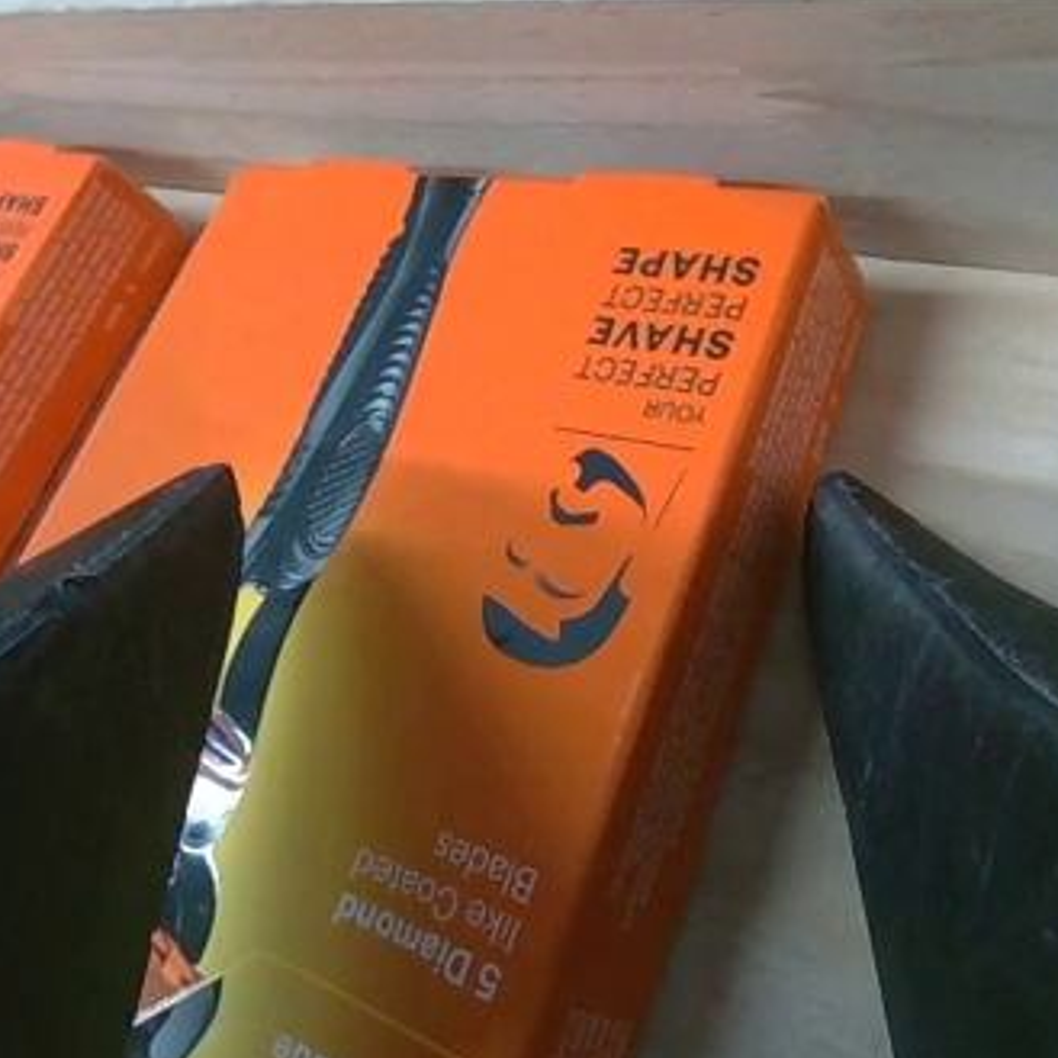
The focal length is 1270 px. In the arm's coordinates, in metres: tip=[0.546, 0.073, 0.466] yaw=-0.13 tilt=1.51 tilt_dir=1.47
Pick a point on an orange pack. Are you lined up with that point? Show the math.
Orange pack: at (471, 673)
Where the gripper would land if lowered straight down: (513, 501)
Offset right in the image ≈ -0.005 m
Offset up in the image ≈ -0.020 m
Image right, in the arm's axes = (cos(yaw), sin(yaw)) = (cos(-0.13), sin(-0.13)) = (0.992, -0.130)
Image up, in the arm's axes = (-sin(yaw), cos(yaw)) = (0.130, 0.992)
Move = offset right * image right + offset up * image up = -0.005 * (0.992, -0.130) + (-0.020) * (0.130, 0.992) = (-0.008, -0.019) m
Target = tip + move = (0.546, 0.073) + (-0.008, -0.019) = (0.538, 0.054) m
Length of the move = sqrt((-0.008)^2 + (-0.019)^2) = 0.021 m
Lined up (within 0.02 m)? 0.021 >= 0.02, so no
